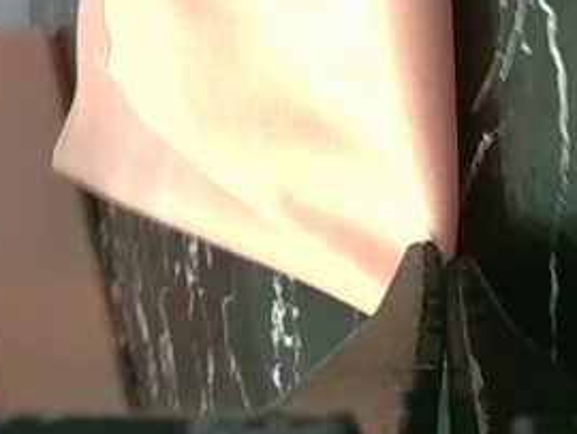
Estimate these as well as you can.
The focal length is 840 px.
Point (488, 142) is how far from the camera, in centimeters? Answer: Somewhere near 13.5 centimeters.
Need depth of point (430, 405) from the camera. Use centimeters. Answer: It's roughly 8.1 centimeters from the lens.
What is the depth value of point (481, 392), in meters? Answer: 0.083 meters.
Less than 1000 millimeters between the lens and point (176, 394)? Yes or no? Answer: yes
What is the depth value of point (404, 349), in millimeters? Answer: Point (404, 349) sits about 96 millimeters away.
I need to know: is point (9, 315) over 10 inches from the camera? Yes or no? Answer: yes
